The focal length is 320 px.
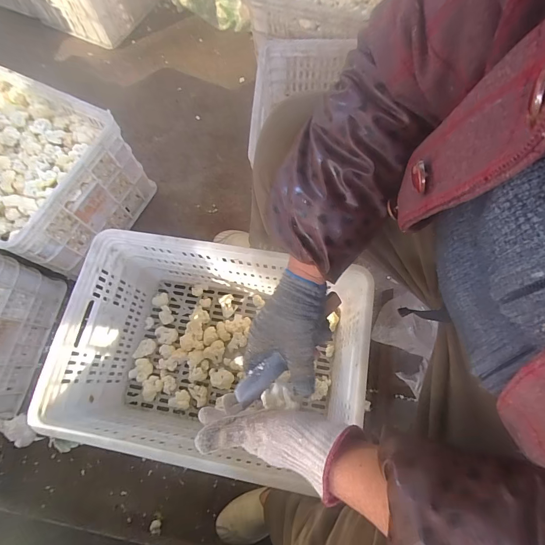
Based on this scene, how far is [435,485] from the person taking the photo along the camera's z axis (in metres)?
0.248

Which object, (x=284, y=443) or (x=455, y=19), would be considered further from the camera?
(x=284, y=443)

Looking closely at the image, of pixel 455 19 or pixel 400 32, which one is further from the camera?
pixel 400 32

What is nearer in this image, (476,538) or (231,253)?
(476,538)

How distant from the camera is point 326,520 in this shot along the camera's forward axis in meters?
0.335

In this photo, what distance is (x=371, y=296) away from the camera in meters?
0.535

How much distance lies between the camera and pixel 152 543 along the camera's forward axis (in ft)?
2.034

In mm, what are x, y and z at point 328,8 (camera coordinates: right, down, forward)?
(137, -645, 782)

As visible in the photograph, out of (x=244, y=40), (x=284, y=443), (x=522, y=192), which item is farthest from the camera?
(x=244, y=40)

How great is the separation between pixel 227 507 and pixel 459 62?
783 millimetres

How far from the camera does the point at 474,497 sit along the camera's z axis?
234 millimetres

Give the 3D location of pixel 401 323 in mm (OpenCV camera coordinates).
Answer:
(230, 91, 569)

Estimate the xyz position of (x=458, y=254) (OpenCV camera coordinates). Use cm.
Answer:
(14.1, -1.4, 24.3)

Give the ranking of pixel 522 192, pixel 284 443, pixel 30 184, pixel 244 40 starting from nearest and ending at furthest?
pixel 522 192
pixel 284 443
pixel 30 184
pixel 244 40

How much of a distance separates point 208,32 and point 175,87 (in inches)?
10.06

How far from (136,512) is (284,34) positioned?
1.197 meters

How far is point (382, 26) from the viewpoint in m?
0.259

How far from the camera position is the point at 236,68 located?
3.576 feet

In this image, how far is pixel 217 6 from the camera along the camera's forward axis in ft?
3.424

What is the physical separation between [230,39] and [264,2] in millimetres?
285

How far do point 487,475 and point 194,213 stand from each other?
0.828 meters

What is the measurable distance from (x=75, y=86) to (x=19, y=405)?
933 millimetres

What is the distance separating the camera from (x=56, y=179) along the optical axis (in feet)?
2.137
